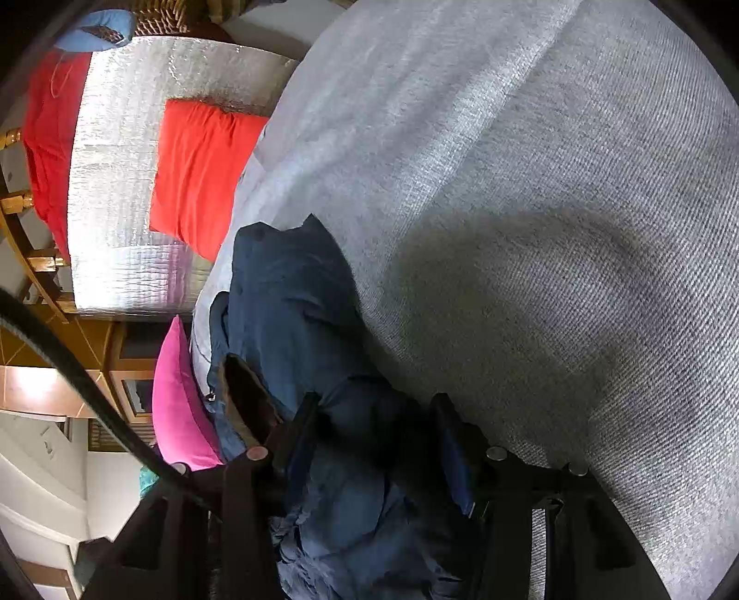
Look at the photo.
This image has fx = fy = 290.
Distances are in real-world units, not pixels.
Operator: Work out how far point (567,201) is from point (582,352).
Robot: about 0.048 meters
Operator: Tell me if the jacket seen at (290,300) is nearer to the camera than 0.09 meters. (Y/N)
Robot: N
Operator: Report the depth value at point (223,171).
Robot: about 0.509 meters
